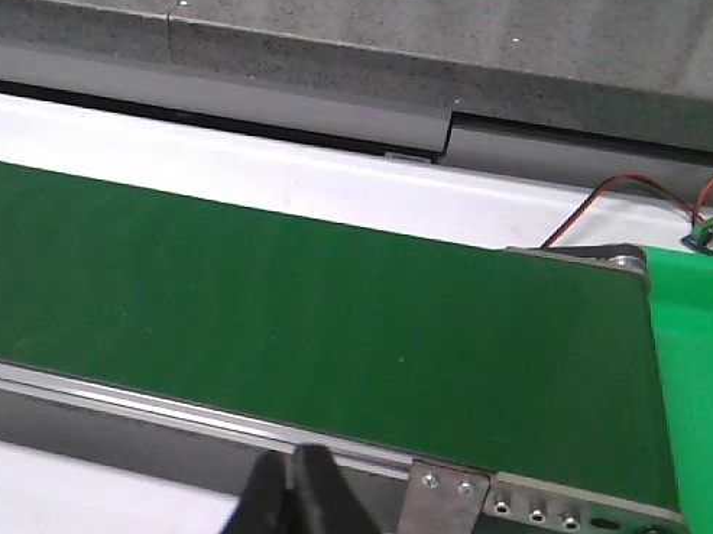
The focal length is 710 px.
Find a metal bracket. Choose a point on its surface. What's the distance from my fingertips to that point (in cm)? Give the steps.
Where the fingertips would meet: at (304, 505), depth ≈ 11.7 cm
Metal bracket: at (443, 501), depth ≈ 32.0 cm
Ahead = object depth − fingertip depth = 32.0 − 11.7 = 20.3 cm
Right of the fingertips ≈ 6.7 cm
Down from the fingertips ≈ 5.4 cm
Distance = √(ahead² + right² + down²) = √(20.3² + 6.7² + 5.4²) = 22.0 cm
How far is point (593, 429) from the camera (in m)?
0.320
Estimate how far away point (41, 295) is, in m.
0.367
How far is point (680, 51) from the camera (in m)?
0.538
